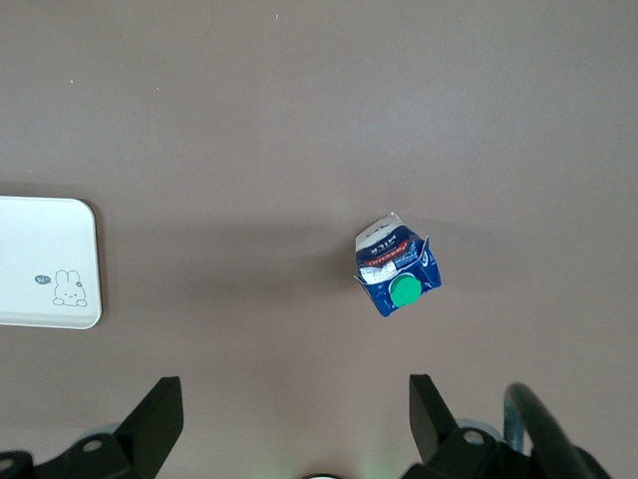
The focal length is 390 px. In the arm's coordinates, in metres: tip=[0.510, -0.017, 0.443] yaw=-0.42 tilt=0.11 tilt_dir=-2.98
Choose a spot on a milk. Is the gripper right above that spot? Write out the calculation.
Milk: at (396, 276)
Going straight down, the gripper lands at: (336, 230)
Offset right in the picture ≈ 0.070 m
Offset up in the picture ≈ -0.021 m
Picture right, in the arm's axes = (cos(yaw), sin(yaw)) = (cos(-0.42), sin(-0.42)) = (0.913, -0.408)
Picture up, in the arm's axes = (-sin(yaw), cos(yaw)) = (0.408, 0.913)
Move = offset right · picture right + offset up · picture up = 0.070 · (0.913, -0.408) + (-0.021) · (0.408, 0.913) = (0.055, -0.048) m
Goal = tip + move = (0.510, -0.017) + (0.055, -0.048) = (0.565, -0.065) m
Distance to move = √(0.055² + (-0.048)²) = 0.073 m
Lined up (within 0.02 m)? 0.073 ≥ 0.02, so no
